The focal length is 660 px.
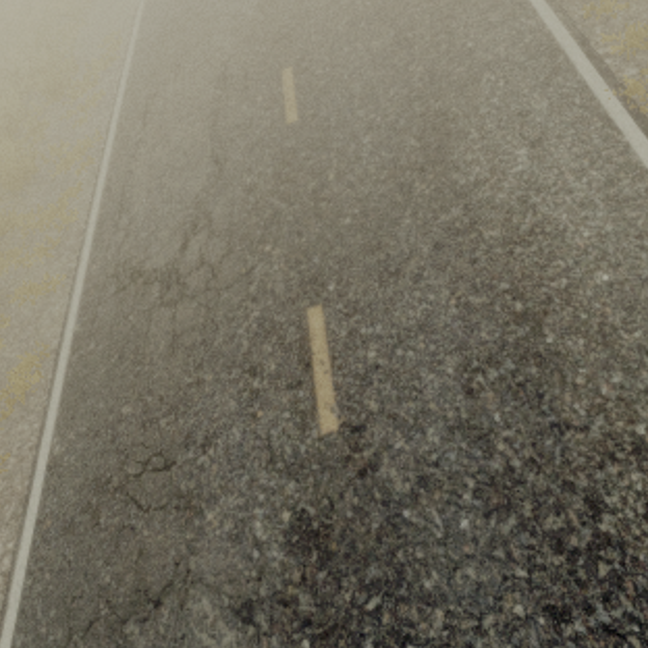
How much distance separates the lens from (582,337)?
6.33 meters

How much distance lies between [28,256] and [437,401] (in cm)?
834

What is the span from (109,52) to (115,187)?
6.69m

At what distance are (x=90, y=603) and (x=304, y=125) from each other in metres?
7.41

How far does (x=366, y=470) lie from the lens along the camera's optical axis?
5960 mm

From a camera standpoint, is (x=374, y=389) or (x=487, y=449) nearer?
(x=487, y=449)

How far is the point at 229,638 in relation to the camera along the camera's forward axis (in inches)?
205

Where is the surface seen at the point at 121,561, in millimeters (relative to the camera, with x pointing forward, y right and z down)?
(6113, -2002, 2362)

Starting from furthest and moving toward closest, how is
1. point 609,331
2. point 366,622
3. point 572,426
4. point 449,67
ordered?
point 449,67, point 609,331, point 572,426, point 366,622

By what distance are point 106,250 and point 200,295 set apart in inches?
103

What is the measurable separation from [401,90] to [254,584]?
289 inches

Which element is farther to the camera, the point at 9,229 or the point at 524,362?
the point at 9,229

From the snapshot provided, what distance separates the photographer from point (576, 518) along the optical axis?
517 centimetres

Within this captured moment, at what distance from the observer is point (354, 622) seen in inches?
198

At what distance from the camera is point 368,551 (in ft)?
17.7

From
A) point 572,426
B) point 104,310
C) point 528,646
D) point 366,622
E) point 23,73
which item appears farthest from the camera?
point 23,73

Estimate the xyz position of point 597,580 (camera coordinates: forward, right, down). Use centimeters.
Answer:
(481, 190, 184)

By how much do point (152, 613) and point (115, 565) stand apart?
758mm

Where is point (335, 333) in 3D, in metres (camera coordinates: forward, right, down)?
(7.27, 0.09, 0.14)

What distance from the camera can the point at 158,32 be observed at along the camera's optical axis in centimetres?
1568

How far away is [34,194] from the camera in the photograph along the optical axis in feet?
42.9

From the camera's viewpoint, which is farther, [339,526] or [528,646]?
[339,526]

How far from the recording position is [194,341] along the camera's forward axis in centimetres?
797
